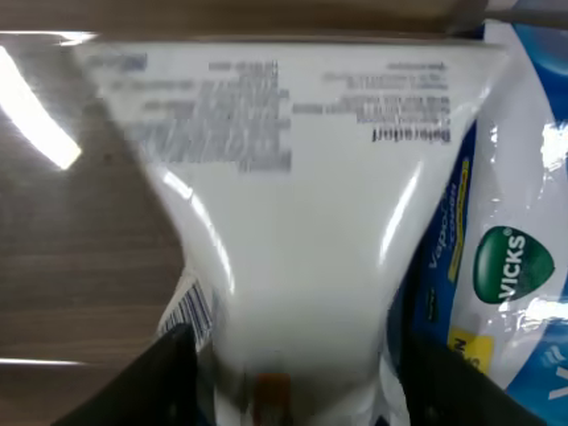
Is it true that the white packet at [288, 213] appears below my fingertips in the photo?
No.
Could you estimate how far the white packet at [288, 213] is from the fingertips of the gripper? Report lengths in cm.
3.4 cm away.
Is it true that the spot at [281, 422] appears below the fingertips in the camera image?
Yes.
